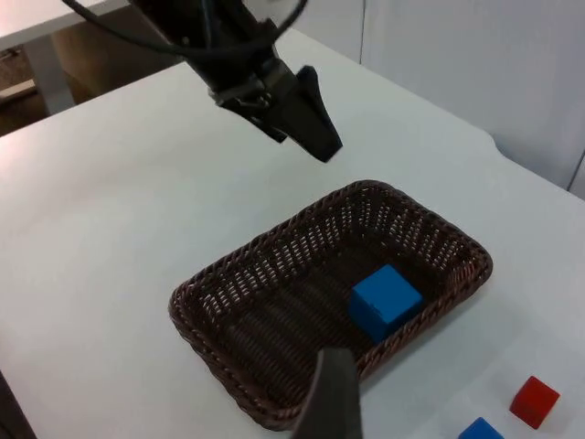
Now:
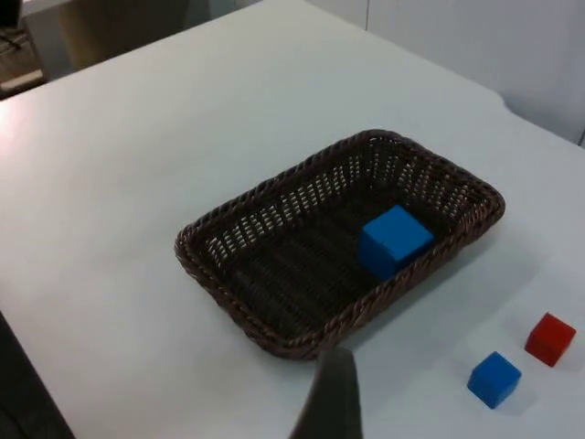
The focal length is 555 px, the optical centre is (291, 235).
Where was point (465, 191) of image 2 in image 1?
[454, 247]
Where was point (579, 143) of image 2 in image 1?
[569, 187]
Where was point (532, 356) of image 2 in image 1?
[517, 417]
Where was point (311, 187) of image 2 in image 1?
[304, 239]
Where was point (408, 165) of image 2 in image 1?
[399, 216]
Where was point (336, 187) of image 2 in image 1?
[329, 237]
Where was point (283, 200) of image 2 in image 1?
[276, 254]
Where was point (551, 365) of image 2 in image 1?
[535, 427]
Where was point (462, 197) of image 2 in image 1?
[451, 252]
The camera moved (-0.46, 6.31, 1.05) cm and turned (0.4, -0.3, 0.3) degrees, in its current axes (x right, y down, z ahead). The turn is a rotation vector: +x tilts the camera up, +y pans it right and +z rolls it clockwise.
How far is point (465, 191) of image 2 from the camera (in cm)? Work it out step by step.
In image 1: (454, 247)
Lens distortion: small
Without the rotation = (454, 247) rotated by (-0.4, 0.3, -0.3) degrees = (457, 250)
Disparity in y = 250 - 191 = 59 px
Pixels from centre = 250 - 235 = 15 px
Depth = (focal length * move down - pixels from centre * move ahead) / disparity = (555 * 6.31 - 15 * 1.05) / 59 = (3502.05 - 15.75) / 59 = 3486.3 / 59 = 59.1 cm
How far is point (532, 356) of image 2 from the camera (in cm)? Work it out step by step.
In image 1: (517, 417)
Lens distortion: small
Without the rotation = (517, 417) rotated by (-0.4, 0.3, -0.3) degrees = (522, 420)
Disparity in y = 420 - 356 = 64 px
Pixels from centre = 420 - 235 = 185 px
Depth = (focal length * move down - pixels from centre * move ahead) / disparity = (555 * 6.31 - 185 * 1.05) / 64 = (3502.05 - 194.25) / 64 = 3307.8 / 64 = 51.7 cm
